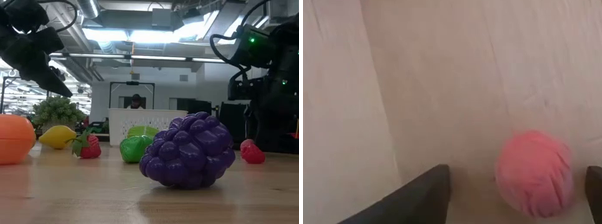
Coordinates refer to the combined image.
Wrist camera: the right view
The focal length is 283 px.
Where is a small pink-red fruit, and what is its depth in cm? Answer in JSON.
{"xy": [534, 174], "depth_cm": 9.8}
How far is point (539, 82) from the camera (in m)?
0.108
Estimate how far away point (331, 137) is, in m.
0.107
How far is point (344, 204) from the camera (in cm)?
10.7
